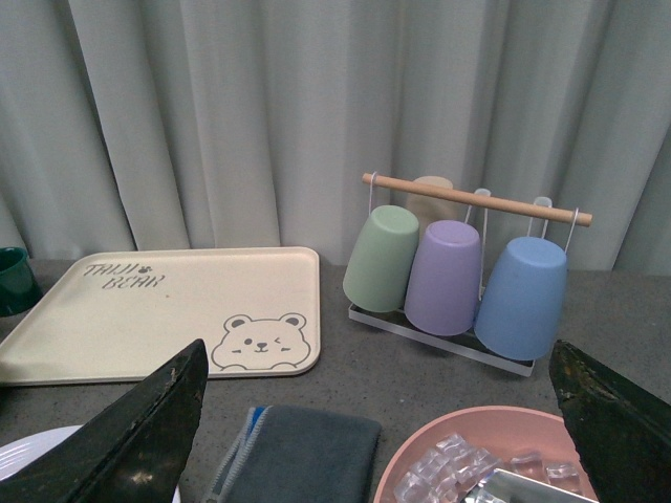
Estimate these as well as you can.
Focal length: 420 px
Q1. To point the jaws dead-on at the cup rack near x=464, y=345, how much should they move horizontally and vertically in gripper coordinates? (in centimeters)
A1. right by 13.9 and down by 25.9

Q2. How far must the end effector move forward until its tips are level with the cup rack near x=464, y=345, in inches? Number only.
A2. 11.4

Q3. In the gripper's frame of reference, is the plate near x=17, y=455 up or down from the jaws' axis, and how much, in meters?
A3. down by 0.250

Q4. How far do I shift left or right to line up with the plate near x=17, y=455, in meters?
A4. left by 0.277

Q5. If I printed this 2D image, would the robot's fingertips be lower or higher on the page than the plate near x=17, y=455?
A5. higher

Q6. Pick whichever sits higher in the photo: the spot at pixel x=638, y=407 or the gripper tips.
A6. the gripper tips

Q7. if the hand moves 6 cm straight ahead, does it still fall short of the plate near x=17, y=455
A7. yep

